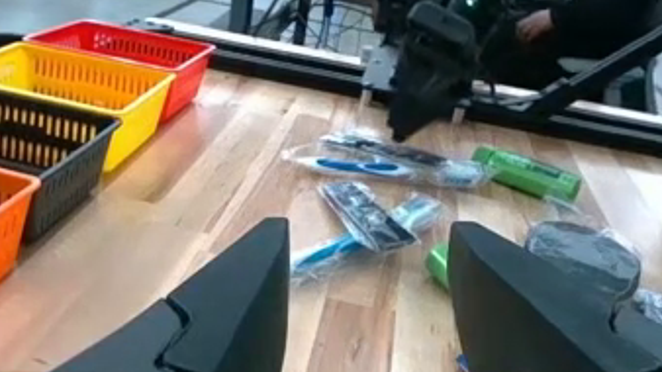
Prompt: Would a 200 mm advance of the TCP along its approach vector fall short of the black bin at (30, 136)?
Response: yes

Prompt: Please report the left/right offset of the black bin from the gripper. A rough figure will do. Tell me briefly.
Response: Around 224 mm to the left.

